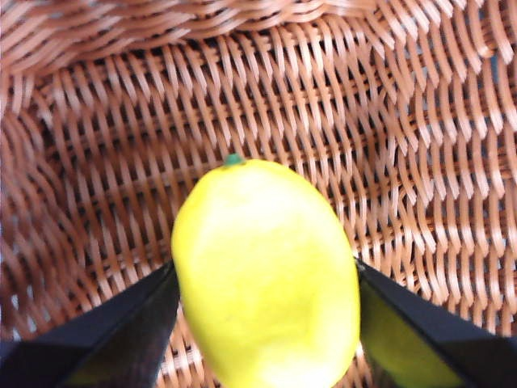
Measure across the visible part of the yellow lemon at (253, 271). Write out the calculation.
Actual size ≈ 5.3 cm
Endpoints: (177, 271), (356, 271)
Size in the image = 356 − 177 = 179 px
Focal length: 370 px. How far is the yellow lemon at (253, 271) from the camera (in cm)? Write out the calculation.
Depth = focal length × actual size ÷ size in the image = 370 × 5.3 ÷ 179 = 11.0 cm
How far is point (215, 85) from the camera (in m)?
0.146
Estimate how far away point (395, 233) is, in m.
0.161
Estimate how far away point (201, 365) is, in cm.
15.4
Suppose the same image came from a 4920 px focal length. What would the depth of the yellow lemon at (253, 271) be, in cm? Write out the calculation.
Depth = focal length × actual size ÷ size in the image = 4920 × 5.3 ÷ 179 = 145.7 cm
